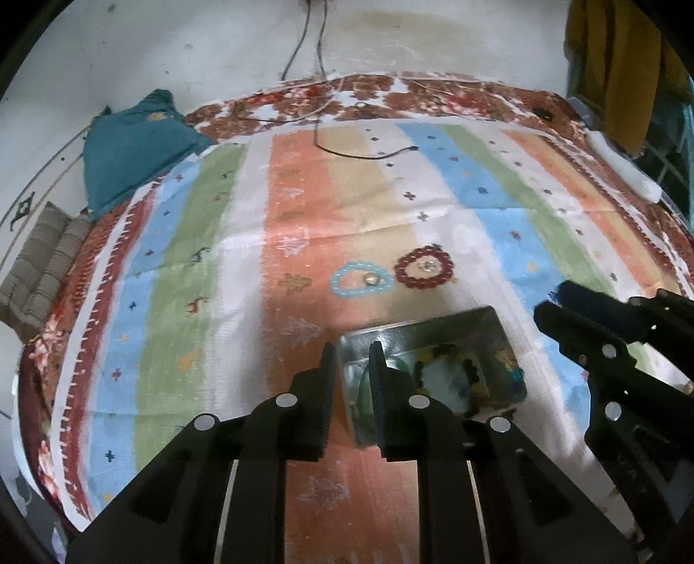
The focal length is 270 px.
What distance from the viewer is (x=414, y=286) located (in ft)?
1.02

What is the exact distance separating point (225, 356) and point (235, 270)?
0.397 feet

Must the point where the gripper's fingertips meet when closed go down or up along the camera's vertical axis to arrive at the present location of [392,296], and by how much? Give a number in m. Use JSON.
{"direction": "up", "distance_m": 0.023}

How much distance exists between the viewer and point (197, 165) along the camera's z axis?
0.52 meters

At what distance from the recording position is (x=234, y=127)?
2.137ft

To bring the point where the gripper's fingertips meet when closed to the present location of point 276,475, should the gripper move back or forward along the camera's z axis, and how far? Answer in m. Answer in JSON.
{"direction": "back", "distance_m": 0.082}

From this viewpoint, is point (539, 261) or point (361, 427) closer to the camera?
point (361, 427)

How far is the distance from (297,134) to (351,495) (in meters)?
0.69

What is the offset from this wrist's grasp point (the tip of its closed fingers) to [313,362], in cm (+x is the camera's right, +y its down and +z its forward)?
(-3.7, 4.1, 12.3)

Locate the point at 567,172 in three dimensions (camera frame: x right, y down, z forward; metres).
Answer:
(0.595, -0.313, 0.501)

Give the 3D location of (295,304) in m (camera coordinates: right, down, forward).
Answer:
(-0.063, 0.020, 0.297)

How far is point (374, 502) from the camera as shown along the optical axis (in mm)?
172

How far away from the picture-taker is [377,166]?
470mm

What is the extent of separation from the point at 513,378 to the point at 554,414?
0.336 feet

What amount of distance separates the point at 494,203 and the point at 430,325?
0.30m

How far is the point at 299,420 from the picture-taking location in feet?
0.24

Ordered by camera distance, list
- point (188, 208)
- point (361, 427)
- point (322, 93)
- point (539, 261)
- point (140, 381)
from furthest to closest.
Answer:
1. point (322, 93)
2. point (188, 208)
3. point (539, 261)
4. point (140, 381)
5. point (361, 427)

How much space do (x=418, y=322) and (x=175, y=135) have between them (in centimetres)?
80.7

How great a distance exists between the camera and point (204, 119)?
67.6 cm

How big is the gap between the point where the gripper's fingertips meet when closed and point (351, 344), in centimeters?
8.1

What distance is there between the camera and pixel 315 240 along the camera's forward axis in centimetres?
36.0

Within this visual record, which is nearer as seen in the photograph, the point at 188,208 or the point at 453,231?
the point at 453,231

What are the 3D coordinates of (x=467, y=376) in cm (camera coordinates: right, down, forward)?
(11.7, 9.0, 23.9)

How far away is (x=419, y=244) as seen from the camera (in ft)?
1.15

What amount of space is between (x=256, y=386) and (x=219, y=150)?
1.957 ft

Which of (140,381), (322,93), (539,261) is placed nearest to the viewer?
(140,381)
